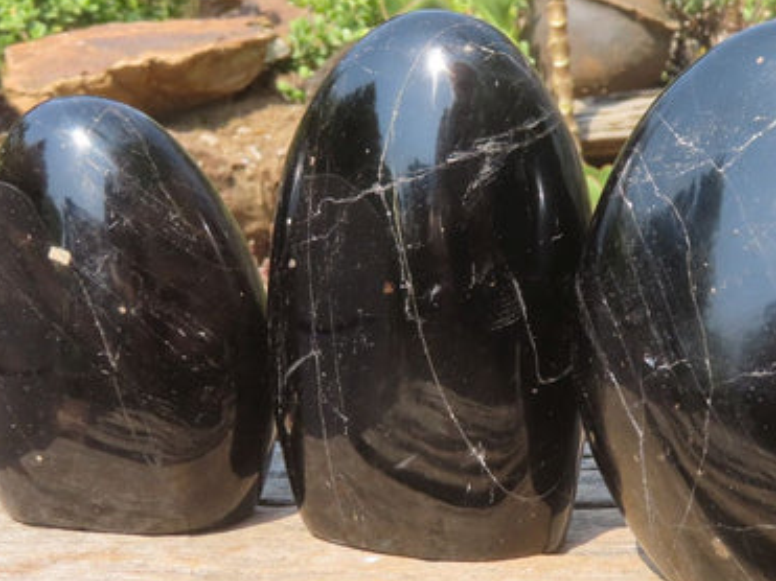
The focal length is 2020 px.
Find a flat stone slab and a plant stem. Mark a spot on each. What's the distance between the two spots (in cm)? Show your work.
Flat stone slab: pixel (141, 63), depth: about 188.2 cm
Plant stem: pixel (559, 51), depth: about 157.3 cm
Gap in the image plane: about 38.2 cm
Depth gap = 188.2 - 157.3 = 30.9 cm
Distance = sqrt(gap in the image plane^2 + depth gap^2) = sqrt(38.2^2 + 30.9^2) = 49.1 cm
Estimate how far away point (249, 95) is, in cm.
202.4
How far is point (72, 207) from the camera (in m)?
1.005
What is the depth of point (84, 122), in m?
1.017
